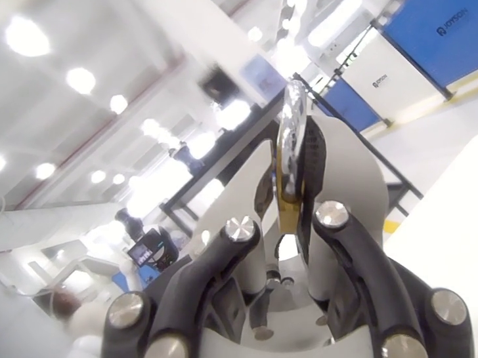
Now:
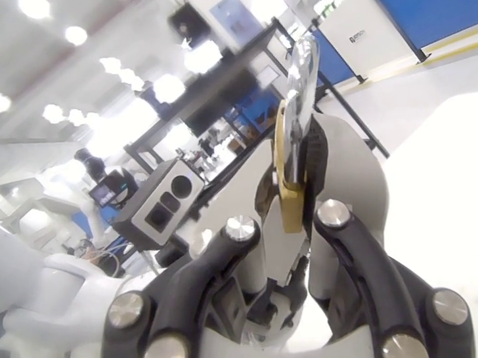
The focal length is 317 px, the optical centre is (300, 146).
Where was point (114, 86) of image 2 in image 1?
[152, 147]
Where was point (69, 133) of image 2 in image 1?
[112, 194]
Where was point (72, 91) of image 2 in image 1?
[114, 155]
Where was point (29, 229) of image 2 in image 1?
[72, 290]
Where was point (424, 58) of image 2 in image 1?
[450, 95]
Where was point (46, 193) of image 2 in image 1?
[89, 254]
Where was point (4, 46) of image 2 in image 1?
[54, 118]
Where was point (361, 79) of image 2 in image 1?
[388, 122]
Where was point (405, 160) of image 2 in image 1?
[437, 202]
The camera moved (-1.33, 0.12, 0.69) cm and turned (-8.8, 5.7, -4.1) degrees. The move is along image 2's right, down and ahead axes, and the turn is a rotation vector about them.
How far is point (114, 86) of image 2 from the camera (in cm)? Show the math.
Match in image 1: (152, 147)
Lens distortion: small
Without the rotation = (152, 147) rotated by (8.8, -5.7, 4.1) degrees = (111, 84)
Shift in x = 111 - 114 = -3 px, too small to triangulate
Depth by eye ≈ 526.5 cm
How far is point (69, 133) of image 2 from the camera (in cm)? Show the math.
Match in image 1: (112, 194)
Lens distortion: too large to triangulate
Depth by eye ≈ 546.0 cm
